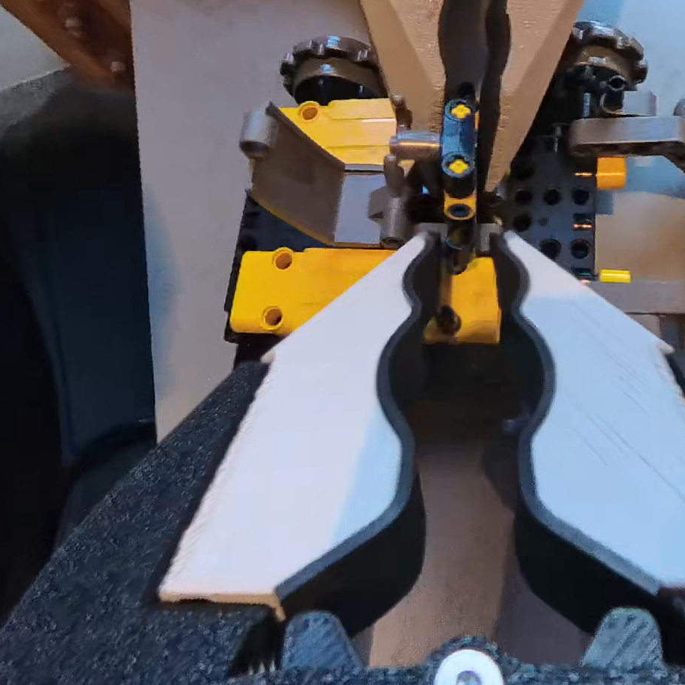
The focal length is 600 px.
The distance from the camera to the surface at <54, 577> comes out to 0.074 m.
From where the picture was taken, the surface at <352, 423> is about 0.086 m away.
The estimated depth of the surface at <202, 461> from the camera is 0.085 m.
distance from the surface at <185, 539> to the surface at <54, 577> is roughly 0.013 m
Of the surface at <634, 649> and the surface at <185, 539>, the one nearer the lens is the surface at <634, 649>.
